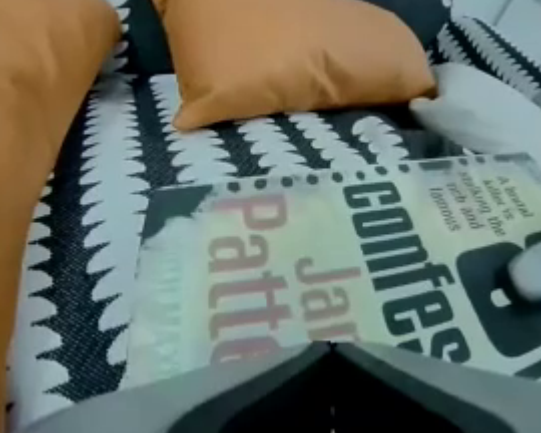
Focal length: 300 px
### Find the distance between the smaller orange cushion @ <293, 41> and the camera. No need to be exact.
25 centimetres

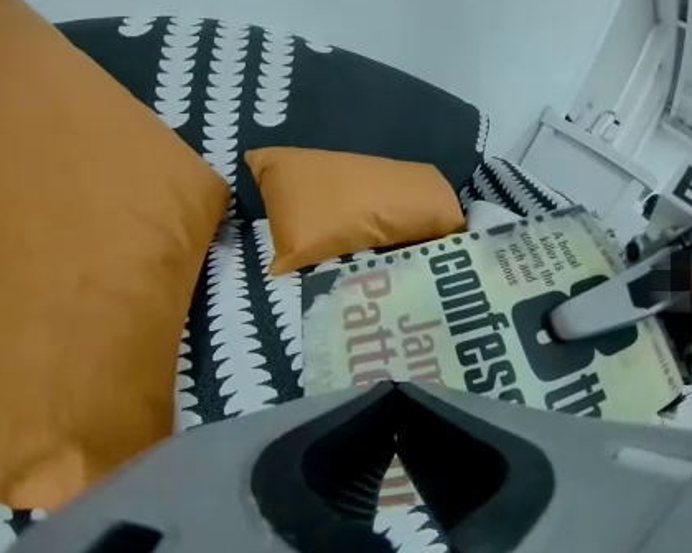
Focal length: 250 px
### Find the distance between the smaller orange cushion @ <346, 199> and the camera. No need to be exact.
32 centimetres

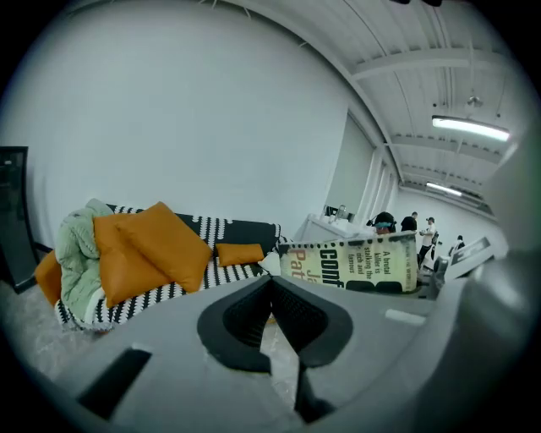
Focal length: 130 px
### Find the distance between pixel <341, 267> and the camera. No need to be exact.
17 centimetres

